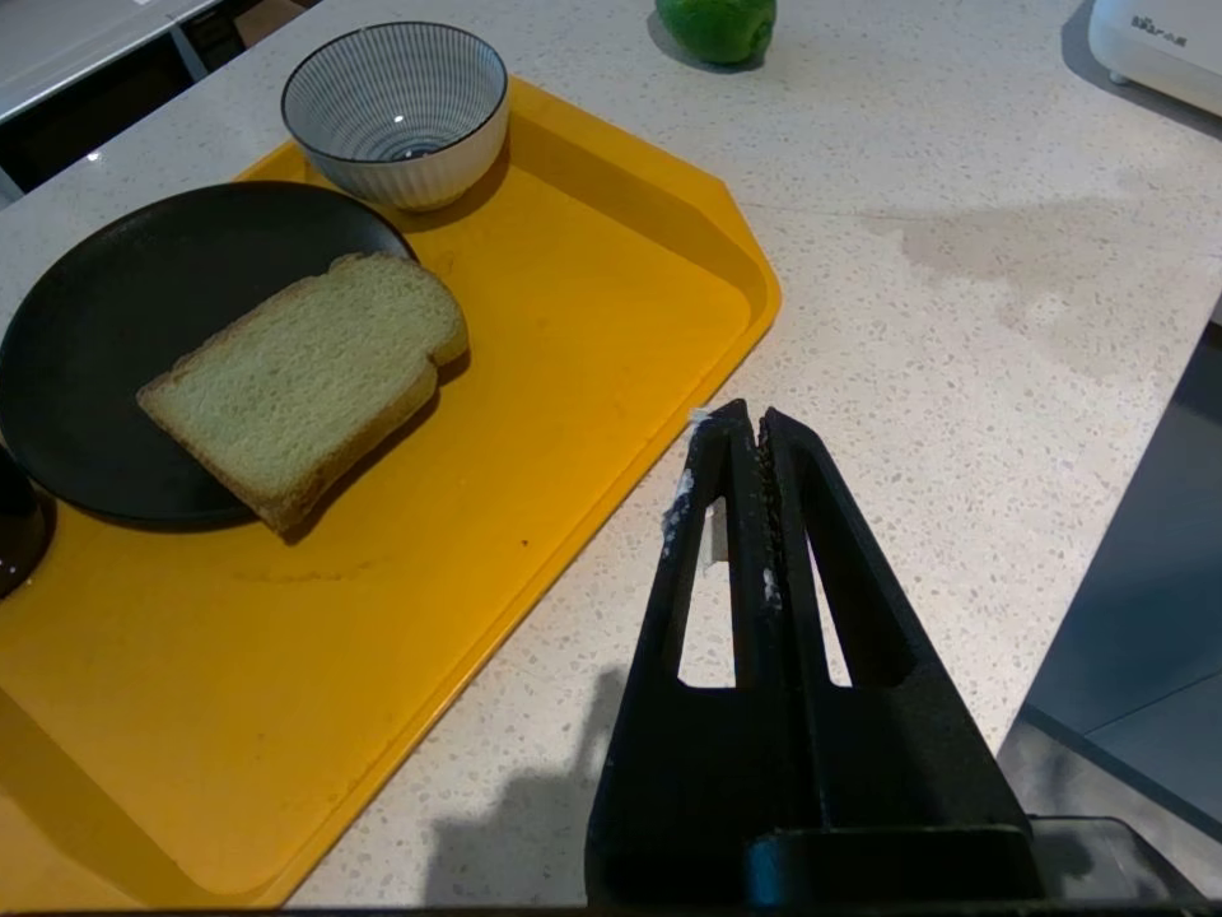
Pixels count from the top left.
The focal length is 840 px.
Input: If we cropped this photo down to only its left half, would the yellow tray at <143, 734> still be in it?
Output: yes
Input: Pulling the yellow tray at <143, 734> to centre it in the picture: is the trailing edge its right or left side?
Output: left
